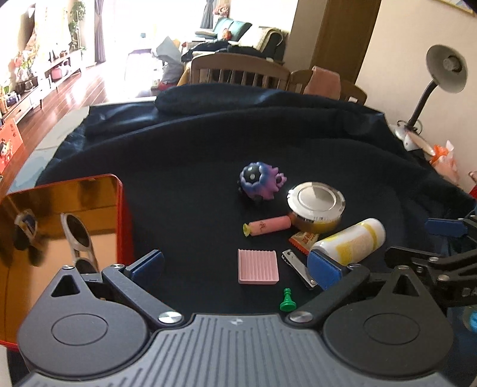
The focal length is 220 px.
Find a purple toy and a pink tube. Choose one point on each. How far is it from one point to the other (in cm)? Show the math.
Purple toy: pixel (261, 180), depth ≈ 27.3 cm
Pink tube: pixel (272, 225), depth ≈ 26.5 cm
Difference across the image ≈ 5.5 cm
Depth difference = 27.3 - 26.5 = 0.8 cm
Total distance = √(difference across the image² + depth difference²) = √(5.5² + 0.8²) = 5.6 cm
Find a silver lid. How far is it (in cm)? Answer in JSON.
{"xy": [315, 202], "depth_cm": 26.7}
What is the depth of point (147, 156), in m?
0.318
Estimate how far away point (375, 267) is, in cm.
24.7
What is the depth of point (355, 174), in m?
0.383
